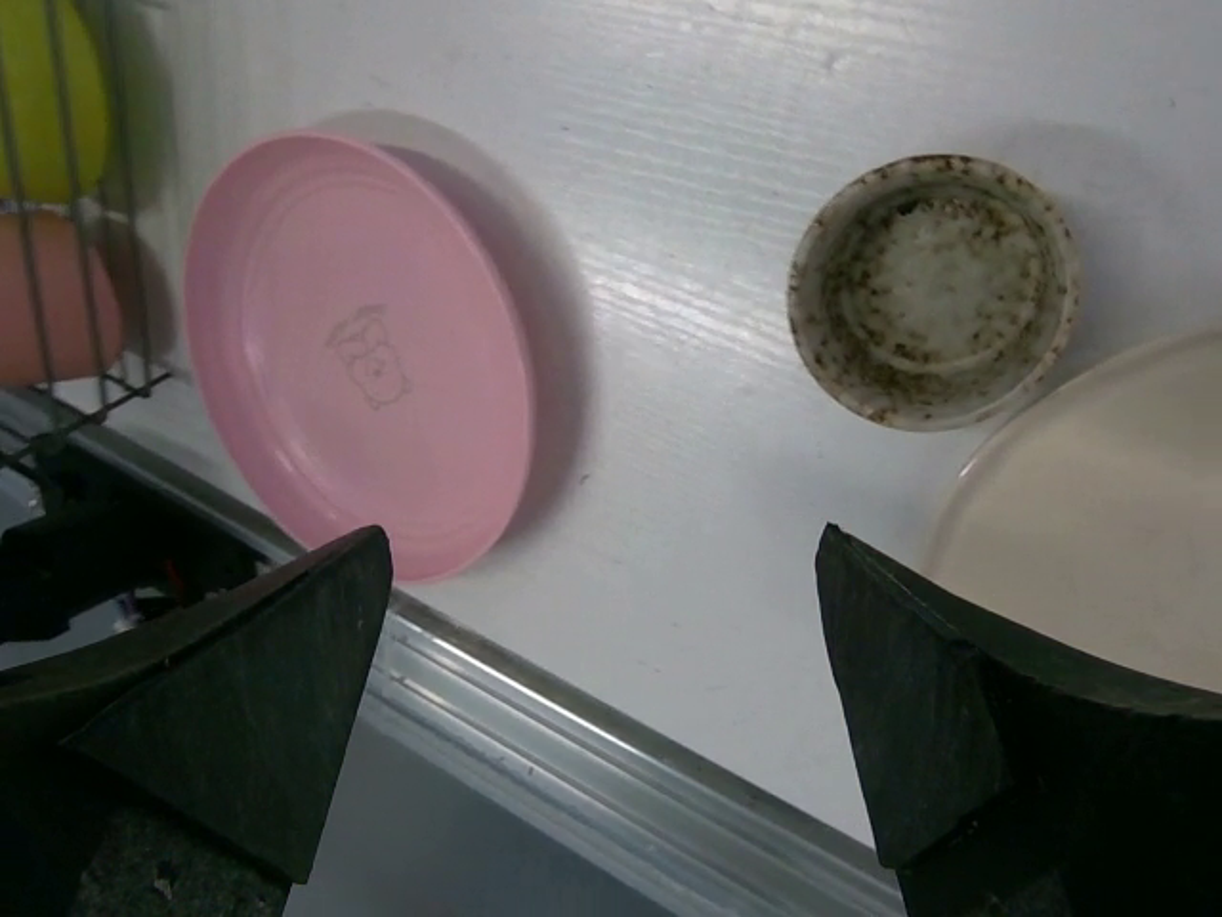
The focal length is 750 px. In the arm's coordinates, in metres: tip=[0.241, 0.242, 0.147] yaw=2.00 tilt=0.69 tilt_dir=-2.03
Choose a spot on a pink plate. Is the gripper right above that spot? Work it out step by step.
Pink plate: pixel (358, 352)
Going straight down, the gripper lands at: (794, 385)
Gap right in the image ~ -0.200 m
Gap up in the image ~ -0.007 m (measured in the arm's xy plane; from this camera angle, the point appears above the landing spot)
Image right, in the arm's axes = (cos(yaw), sin(yaw)) = (cos(2.00), sin(2.00)) = (-0.416, 0.909)
Image up, in the arm's axes = (-sin(yaw), cos(yaw)) = (-0.909, -0.416)
Move = gap right * image right + gap up * image up = -0.200 * (-0.416, 0.909) + (-0.007) * (-0.909, -0.416) = (0.090, -0.179) m
Goal = tip + move = (0.241, 0.242) + (0.090, -0.179) = (0.331, 0.063) m
Length of the move = sqrt(0.090**2 + (-0.179)**2) = 0.200 m
Lined up (within 0.02 m)? 0.200 >= 0.02, so no
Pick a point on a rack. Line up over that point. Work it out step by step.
Rack: pixel (134, 377)
Going straight down, the gripper lands at: (794, 385)
Gap right in the image ~ -0.389 m
Gap up in the image ~ -0.042 m
Image right, in the arm's axes = (cos(yaw), sin(yaw)) = (cos(2.00), sin(2.00)) = (-0.416, 0.909)
Image up, in the arm's axes = (-sin(yaw), cos(yaw)) = (-0.909, -0.416)
Move = gap right * image right + gap up * image up = -0.389 * (-0.416, 0.909) + (-0.042) * (-0.909, -0.416) = (0.200, -0.336) m
Goal = tip + move = (0.241, 0.242) + (0.200, -0.336) = (0.441, -0.094) m
Length of the move = sqrt(0.200**2 + (-0.336)**2) = 0.391 m
Already lined up (within 0.02 m)? 0.391 >= 0.02, so no
